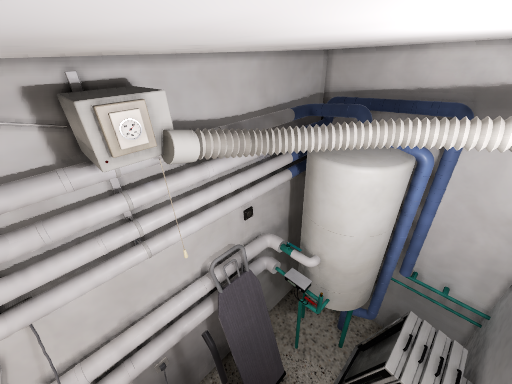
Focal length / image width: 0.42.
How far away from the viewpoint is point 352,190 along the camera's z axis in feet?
3.91

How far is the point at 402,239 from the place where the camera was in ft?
4.78

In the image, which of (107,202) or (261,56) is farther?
(261,56)

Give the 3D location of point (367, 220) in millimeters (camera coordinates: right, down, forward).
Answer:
(615, 157, 1265)

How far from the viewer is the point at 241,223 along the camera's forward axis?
63.26 inches

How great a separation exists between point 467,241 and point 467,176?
1.454ft

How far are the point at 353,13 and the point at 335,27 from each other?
10.6 centimetres

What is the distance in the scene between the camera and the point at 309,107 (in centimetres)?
146.3

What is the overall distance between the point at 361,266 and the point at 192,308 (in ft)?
3.76

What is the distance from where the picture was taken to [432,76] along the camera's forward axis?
4.229 feet

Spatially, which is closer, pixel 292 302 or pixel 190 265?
pixel 190 265

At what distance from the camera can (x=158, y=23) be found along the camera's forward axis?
178 mm

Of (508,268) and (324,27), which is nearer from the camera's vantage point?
(324,27)

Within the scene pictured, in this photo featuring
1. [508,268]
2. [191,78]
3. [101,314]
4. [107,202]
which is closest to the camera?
[107,202]

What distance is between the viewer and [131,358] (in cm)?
122.7

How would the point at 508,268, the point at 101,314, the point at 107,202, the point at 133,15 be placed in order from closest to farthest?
the point at 133,15
the point at 107,202
the point at 101,314
the point at 508,268

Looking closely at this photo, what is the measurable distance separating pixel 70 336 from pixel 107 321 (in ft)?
0.47

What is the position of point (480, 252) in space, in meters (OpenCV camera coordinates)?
(1.416, 0.382, 1.445)

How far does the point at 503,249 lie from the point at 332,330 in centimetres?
153.3

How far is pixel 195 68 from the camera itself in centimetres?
101.1

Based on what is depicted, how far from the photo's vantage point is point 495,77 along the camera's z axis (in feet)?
3.69

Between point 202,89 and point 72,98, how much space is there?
22.39 inches

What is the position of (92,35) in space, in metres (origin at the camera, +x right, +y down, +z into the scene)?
(-0.166, -0.159, 0.232)
